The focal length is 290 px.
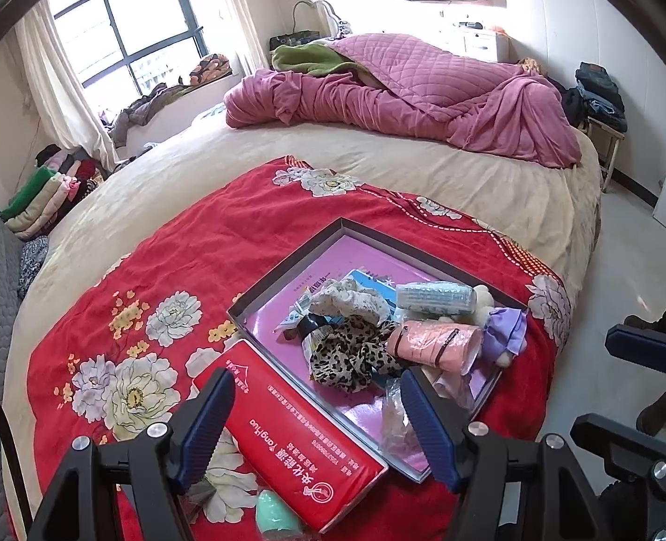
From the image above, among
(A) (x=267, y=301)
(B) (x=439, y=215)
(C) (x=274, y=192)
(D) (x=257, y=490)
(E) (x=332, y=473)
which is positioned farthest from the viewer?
(C) (x=274, y=192)

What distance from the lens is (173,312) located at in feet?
1.367

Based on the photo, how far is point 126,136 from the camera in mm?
1962

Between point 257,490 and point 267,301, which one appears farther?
point 267,301

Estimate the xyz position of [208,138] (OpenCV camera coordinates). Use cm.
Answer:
(-55.1, -61.2, 111.5)

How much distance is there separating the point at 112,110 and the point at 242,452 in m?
3.489

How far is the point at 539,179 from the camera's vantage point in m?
0.506

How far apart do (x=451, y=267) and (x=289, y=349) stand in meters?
0.226

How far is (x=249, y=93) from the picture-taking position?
912 mm

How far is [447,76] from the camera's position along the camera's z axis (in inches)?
25.13

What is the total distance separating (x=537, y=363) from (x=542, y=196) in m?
0.379

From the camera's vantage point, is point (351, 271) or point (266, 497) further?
point (351, 271)

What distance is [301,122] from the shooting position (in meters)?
0.952

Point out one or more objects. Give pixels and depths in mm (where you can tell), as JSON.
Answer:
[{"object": "pale blue roll", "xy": [435, 297], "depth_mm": 260}, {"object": "purple floor", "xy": [280, 305], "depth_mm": 379}, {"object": "bunched pink quilt", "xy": [416, 90], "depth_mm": 672}, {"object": "pink roll", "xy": [435, 346], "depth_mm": 220}, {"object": "red floral blanket", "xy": [210, 254], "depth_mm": 501}, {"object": "lace scrunchie", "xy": [351, 298]}]

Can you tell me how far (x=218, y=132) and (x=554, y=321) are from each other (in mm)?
1380

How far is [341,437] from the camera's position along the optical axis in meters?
0.189

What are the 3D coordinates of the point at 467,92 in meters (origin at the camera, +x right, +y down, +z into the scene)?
(0.379, -0.509, 0.629)

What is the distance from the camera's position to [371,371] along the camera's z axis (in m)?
0.264
